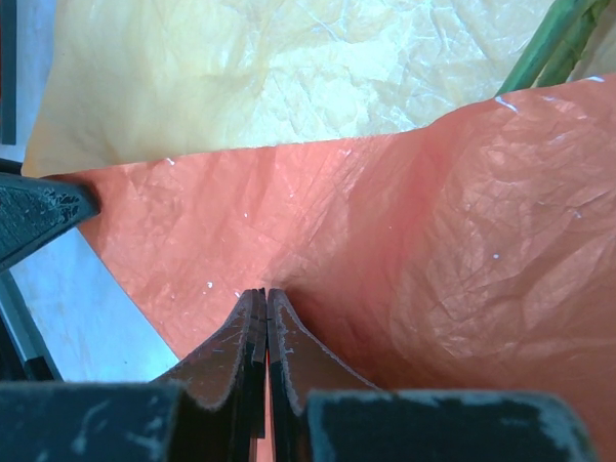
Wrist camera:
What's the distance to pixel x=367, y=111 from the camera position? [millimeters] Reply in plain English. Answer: I'd say 123 millimetres.
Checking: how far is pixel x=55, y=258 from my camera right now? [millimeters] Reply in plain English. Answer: Somewhere near 276 millimetres.
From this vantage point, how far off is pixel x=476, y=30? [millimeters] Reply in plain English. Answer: Approximately 102 millimetres.
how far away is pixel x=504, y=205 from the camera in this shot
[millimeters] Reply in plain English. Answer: Estimated at 96 millimetres.
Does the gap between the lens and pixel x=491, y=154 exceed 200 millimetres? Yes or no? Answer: no
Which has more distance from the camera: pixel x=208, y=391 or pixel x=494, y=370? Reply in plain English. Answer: Pixel x=494, y=370, I'd say.
